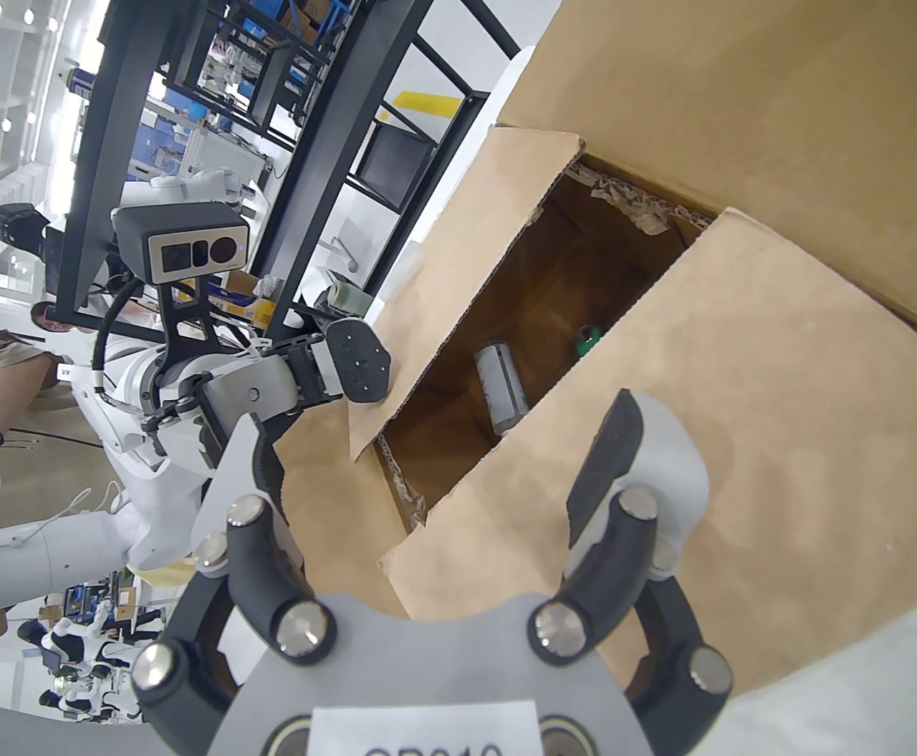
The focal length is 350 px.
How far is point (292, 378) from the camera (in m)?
0.24
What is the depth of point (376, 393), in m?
0.24
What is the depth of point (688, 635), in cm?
6.7
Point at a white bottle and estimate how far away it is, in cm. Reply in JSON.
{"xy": [501, 389], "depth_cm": 34.1}
